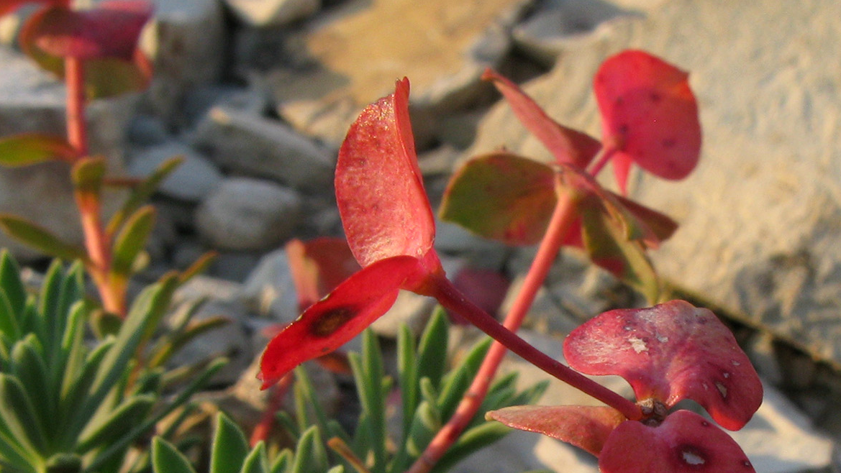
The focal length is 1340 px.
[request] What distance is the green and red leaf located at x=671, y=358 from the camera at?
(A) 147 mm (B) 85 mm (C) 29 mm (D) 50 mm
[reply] A
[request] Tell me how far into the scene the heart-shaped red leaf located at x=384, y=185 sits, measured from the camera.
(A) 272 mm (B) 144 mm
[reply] B
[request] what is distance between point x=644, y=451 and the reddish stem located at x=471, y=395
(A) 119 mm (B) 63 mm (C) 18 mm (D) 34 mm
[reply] B
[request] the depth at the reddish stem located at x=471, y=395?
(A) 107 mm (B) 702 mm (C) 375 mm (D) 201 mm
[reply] D
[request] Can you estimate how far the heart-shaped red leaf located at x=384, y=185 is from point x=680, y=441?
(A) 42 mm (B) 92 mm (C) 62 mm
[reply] A
